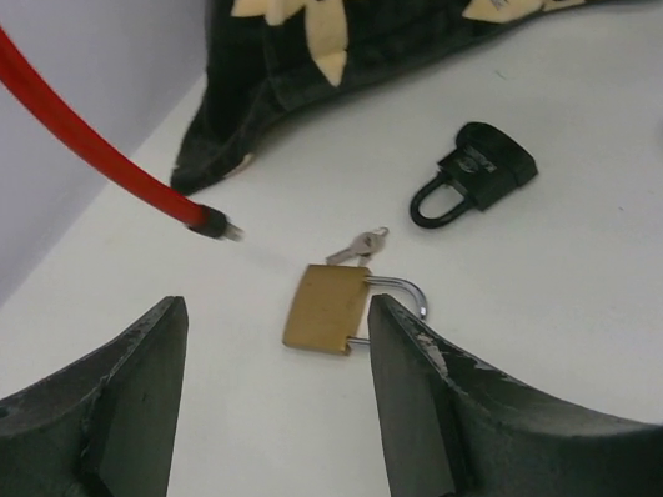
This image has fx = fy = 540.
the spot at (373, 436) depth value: 0.339 metres
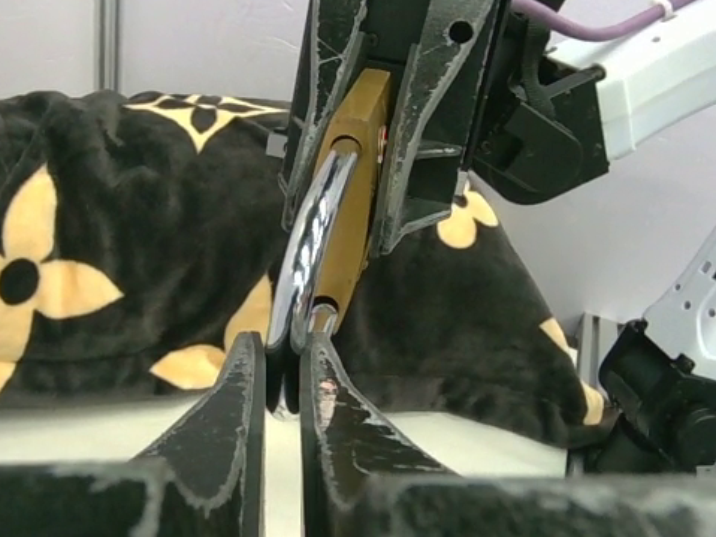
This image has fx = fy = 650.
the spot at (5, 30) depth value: 0.732 metres
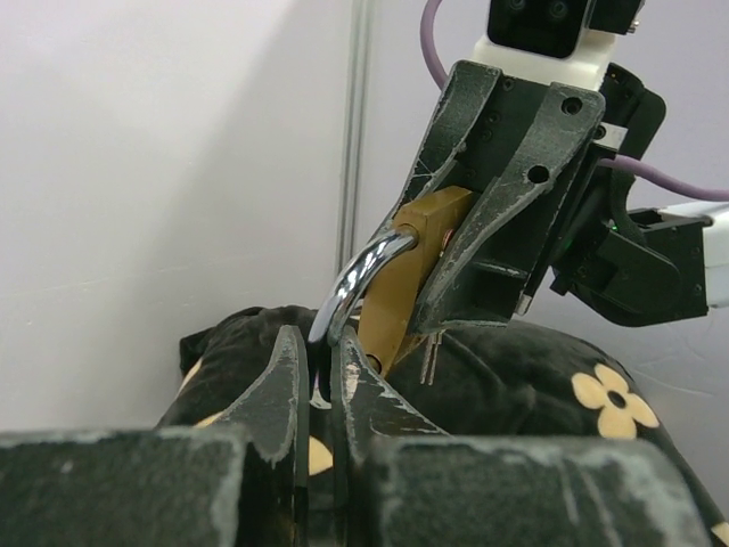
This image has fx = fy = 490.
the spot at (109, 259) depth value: 0.640 metres
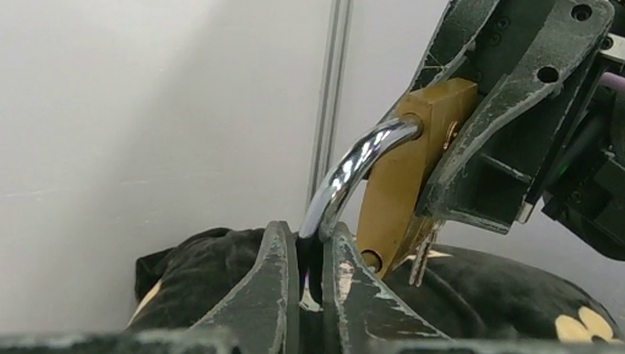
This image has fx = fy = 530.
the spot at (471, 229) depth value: 0.849 metres
